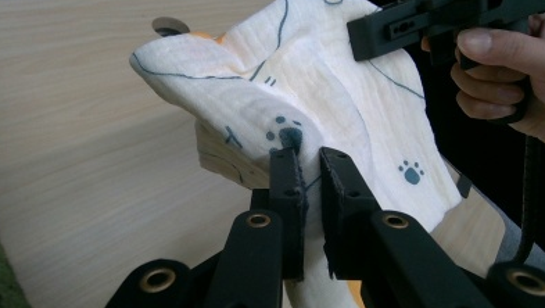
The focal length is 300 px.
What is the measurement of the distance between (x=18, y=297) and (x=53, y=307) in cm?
2.2

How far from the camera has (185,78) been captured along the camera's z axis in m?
0.11

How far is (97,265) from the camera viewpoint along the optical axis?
0.761 feet

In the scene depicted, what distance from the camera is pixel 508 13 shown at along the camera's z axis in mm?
156

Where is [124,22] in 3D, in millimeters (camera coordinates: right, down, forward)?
(-189, -168, 388)

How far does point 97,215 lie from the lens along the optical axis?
9.90 inches

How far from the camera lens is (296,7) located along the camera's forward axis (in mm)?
153

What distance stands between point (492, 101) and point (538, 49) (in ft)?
0.16

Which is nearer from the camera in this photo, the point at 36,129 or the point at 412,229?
the point at 412,229

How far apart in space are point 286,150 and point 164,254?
7.85 inches

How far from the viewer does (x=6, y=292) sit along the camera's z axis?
0.614ft

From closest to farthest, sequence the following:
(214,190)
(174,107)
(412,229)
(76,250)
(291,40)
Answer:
(412,229) → (291,40) → (76,250) → (214,190) → (174,107)

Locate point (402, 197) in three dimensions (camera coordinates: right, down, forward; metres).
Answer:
(0.076, 0.025, 0.172)

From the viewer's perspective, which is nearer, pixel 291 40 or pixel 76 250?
pixel 291 40

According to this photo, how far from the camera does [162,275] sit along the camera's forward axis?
57 millimetres

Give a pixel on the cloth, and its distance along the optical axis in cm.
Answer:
(321,85), 13.5 cm

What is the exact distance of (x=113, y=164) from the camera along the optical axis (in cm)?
28.0
